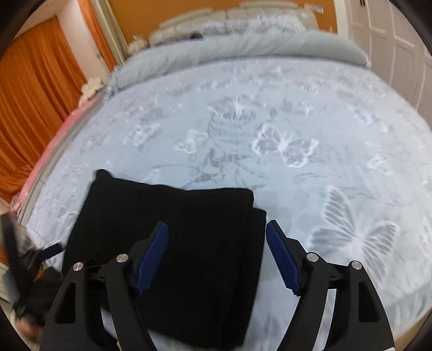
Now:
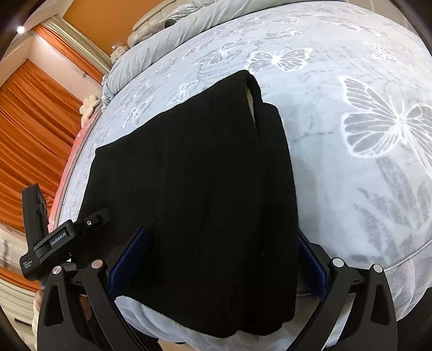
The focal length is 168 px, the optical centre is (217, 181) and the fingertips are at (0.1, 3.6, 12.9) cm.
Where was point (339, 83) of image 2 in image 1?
[324, 194]
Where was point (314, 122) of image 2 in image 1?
[290, 228]
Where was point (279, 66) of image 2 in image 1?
[283, 155]
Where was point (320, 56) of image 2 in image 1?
[320, 156]
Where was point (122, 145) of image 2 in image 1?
[131, 191]
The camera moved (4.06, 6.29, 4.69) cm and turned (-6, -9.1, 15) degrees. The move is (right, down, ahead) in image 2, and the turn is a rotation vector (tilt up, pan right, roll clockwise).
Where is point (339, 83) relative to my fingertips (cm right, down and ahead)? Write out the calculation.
In image 1: (324, 194)
Lens distortion: too large to triangulate
Depth by eye: about 12.3 cm
Right of the camera: about 13.4 cm
Down from the camera: about -10.7 cm
From the fingertips = (right, down, depth) - fingertips = (13.4, -10.7, 12.3) - (0.1, 3.6, 12.9) = (13.3, -14.3, -0.6) cm
Would the fingertips close on that exact spot? no
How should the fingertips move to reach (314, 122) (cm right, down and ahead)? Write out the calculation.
In image 1: (290, 228)
Lens distortion: too large to triangulate
Depth by eye: about 12.3 cm
Right of the camera: about 8.6 cm
Down from the camera: about -5.2 cm
From the fingertips = (right, down, depth) - fingertips = (8.6, -5.2, 12.3) - (0.1, 3.6, 12.9) = (8.5, -8.8, -0.6) cm
Would the fingertips close on that exact spot? no
